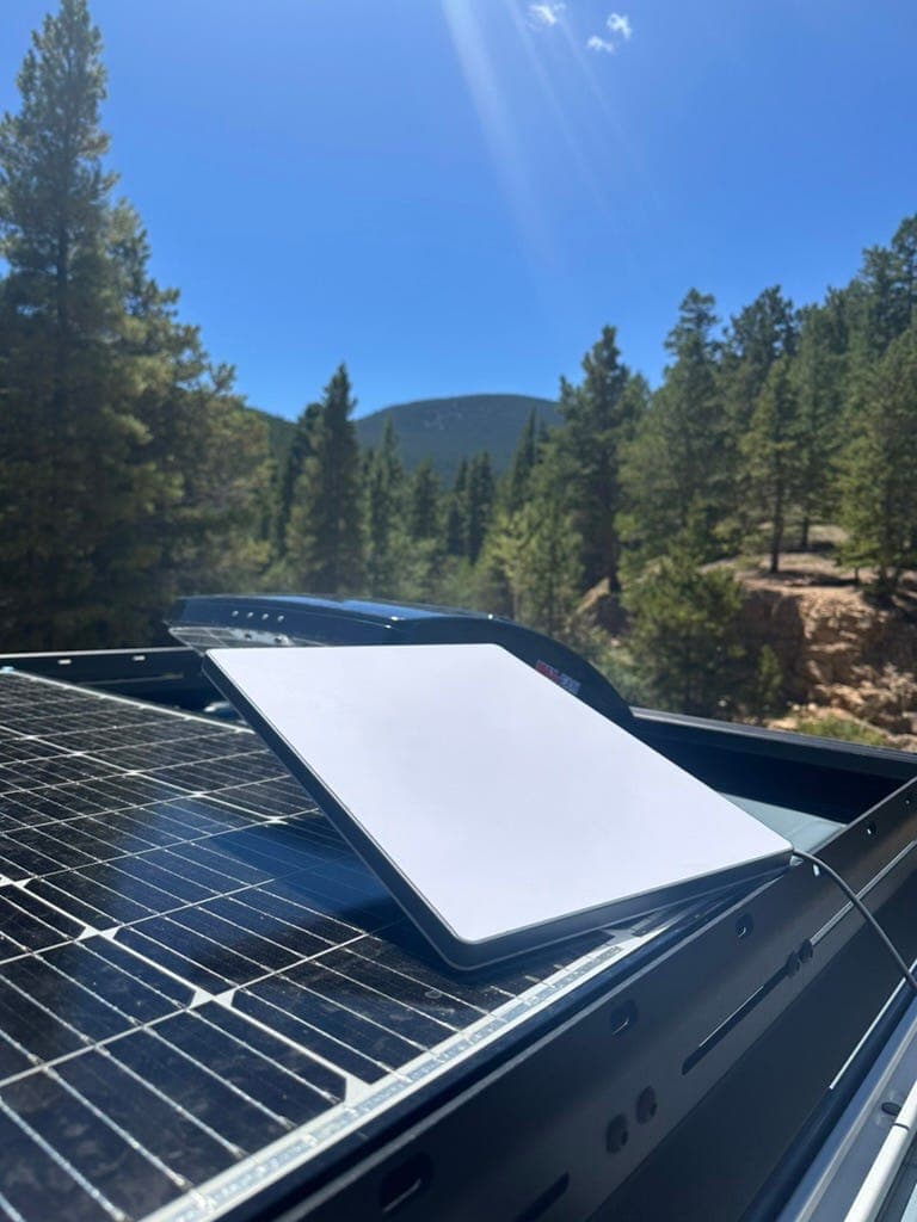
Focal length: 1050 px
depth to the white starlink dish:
0.61 m
